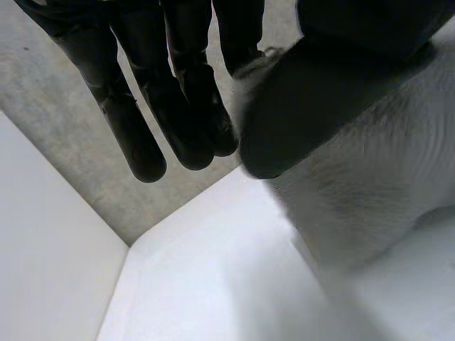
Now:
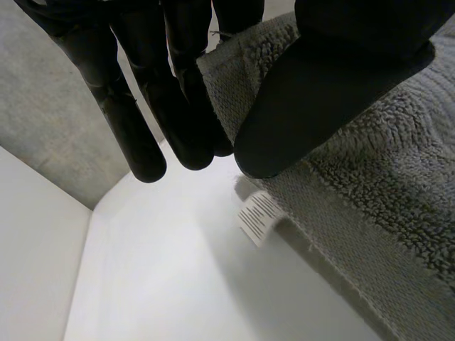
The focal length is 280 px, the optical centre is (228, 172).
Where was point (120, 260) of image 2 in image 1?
[147, 304]
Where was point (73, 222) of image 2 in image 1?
[112, 256]
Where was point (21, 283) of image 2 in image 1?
[63, 309]
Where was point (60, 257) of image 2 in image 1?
[97, 290]
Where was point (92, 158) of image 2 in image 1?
[138, 200]
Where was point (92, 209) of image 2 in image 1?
[129, 246]
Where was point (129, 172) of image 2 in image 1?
[167, 217]
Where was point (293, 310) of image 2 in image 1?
out of view
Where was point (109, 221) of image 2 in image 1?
[143, 262]
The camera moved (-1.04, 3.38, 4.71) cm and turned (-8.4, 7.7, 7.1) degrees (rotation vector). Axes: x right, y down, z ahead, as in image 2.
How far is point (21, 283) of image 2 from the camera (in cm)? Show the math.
Match in image 1: (63, 309)
Lens distortion: small
With the camera's turn undone = (63, 309) rotated by (8.4, -7.7, -7.1) degrees = (38, 292)
Disparity in x = 38 - 21 = 17 px
Pixels from centre = 38 - 228 = -190 px
Depth = (focal length * move right - pixels from centre * move ahead) / disparity = (280 * (-1.04) - (-190) * 4.71) / 17 = (-291.2 - (-894.9)) / 17 = 603.7 / 17 = 35.5 cm
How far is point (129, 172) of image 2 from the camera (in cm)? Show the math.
Match in image 1: (167, 217)
Lens distortion: small
With the camera's turn undone = (167, 217) rotated by (8.4, -7.7, -7.1) degrees = (131, 186)
Disparity in y = 186 - 172 = 14 px
Pixels from centre = 186 - 172 = 14 px
Depth = (focal length * move down - pixels from centre * move ahead) / disparity = (280 * 3.38 - 14 * 4.71) / 14 = (946.4 - 65.94) / 14 = 880.46 / 14 = 62.9 cm
